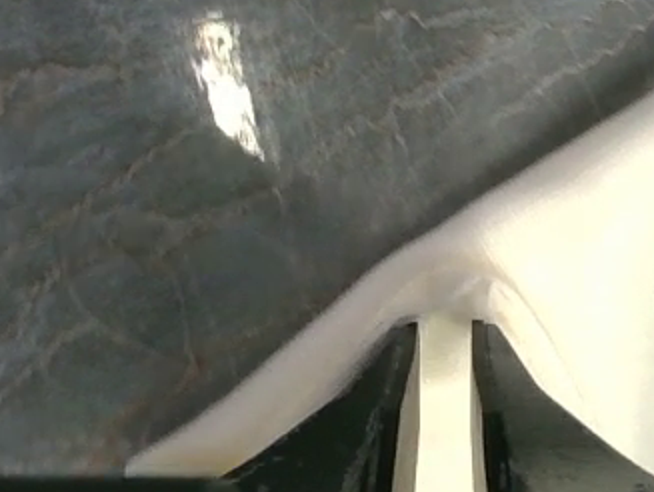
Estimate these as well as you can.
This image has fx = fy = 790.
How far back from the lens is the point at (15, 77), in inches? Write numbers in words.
five inches
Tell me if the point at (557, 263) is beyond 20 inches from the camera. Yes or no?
no
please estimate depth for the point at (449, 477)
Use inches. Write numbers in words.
seven inches
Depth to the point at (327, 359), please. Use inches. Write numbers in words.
six inches
